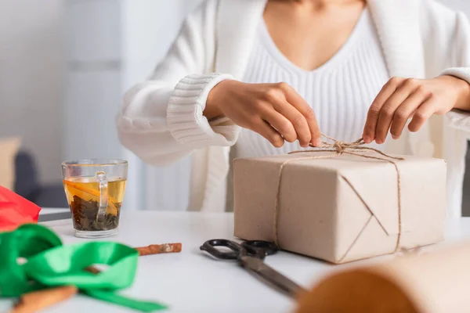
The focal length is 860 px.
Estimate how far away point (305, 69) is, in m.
1.530
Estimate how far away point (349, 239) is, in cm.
95.1
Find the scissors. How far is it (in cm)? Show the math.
Position in the image: (254, 261)
Opposite edges: (207, 240), (304, 289)
Size in pixels = √((304 - 207)² + (289 - 240)²) = 109 px
Real size ≈ 11.7 cm
Distance = focal length · real size / size in pixels = 860 · 11.7 / 109 = 92.3 cm
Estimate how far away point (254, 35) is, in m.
1.549
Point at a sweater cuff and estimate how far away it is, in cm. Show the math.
Position in the image: (193, 110)
Opposite edges: (190, 75), (199, 144)
Size in pixels = √((199 - 190)² + (144 - 75)²) = 70 px
Real size ≈ 9.8 cm
Distance = focal length · real size / size in pixels = 860 · 9.8 / 70 = 120.4 cm
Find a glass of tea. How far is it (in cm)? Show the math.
Position in the image: (95, 195)
Opposite edges: (94, 160), (95, 237)
Size in pixels = √((95 - 94)² + (237 - 160)²) = 77 px
Real size ≈ 9.7 cm
Distance = focal length · real size / size in pixels = 860 · 9.7 / 77 = 108.3 cm
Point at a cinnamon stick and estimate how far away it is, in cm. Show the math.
Position in the image: (148, 252)
Opposite edges: (84, 269), (181, 243)
Size in pixels = √((181 - 84)² + (269 - 243)²) = 100 px
Real size ≈ 11.4 cm
Distance = focal length · real size / size in pixels = 860 · 11.4 / 100 = 98.0 cm
